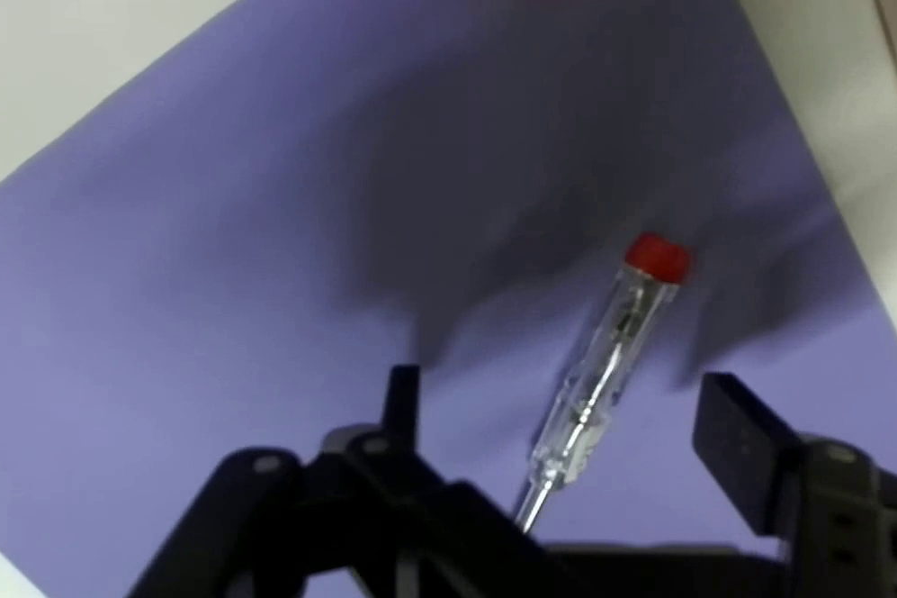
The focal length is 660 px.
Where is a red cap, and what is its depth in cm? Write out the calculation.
Pixel: (657, 258)
Edge pixels: (632, 244), (686, 271)
Size in pixels = √((686 − 632)² + (271 − 244)²) = 60 px
Physical size ≈ 1.6 cm
Depth = focal length × physical size / size in pixels = 660 × 1.6 / 60 = 17.6 cm
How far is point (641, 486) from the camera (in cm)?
19.8
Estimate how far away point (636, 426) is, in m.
0.191
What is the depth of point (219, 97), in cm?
16.4
